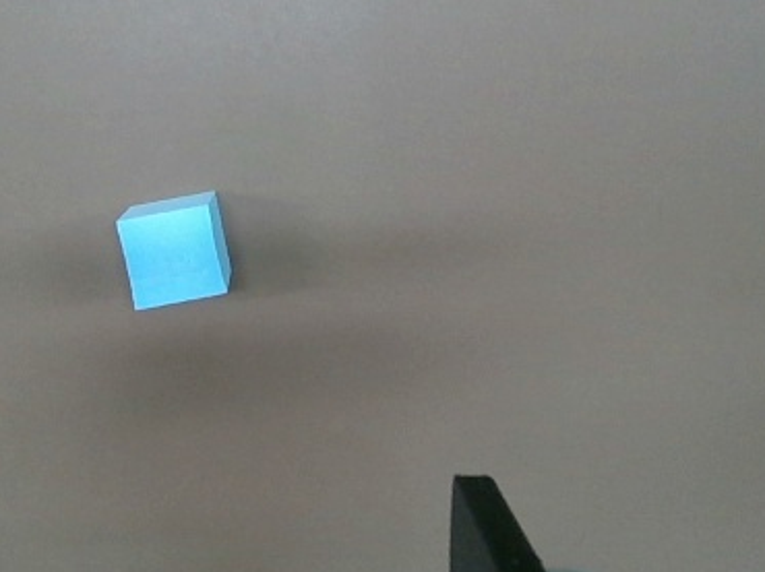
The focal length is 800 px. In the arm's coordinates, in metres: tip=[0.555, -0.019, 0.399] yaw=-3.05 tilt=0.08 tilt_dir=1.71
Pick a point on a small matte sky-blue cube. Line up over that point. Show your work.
Small matte sky-blue cube: pixel (172, 240)
Spot straight below the gripper: (252, 181)
Offset right in the picture ≈ -0.050 m
Offset up in the picture ≈ -0.028 m
Picture right, in the arm's axes = (cos(yaw), sin(yaw)) = (cos(-3.05), sin(-3.05)) = (-0.996, -0.091)
Picture up, in the arm's axes = (-sin(yaw), cos(yaw)) = (0.091, -0.996)
Move = offset right * picture right + offset up * picture up = -0.050 * (-0.996, -0.091) + (-0.028) * (0.091, -0.996) = (0.047, 0.032) m
Target = tip + move = (0.555, -0.019) + (0.047, 0.032) = (0.602, 0.013) m
Length of the move = sqrt(0.047^2 + 0.032^2) = 0.057 m
Lined up already (within 0.02 m)? 0.057 >= 0.02, so no
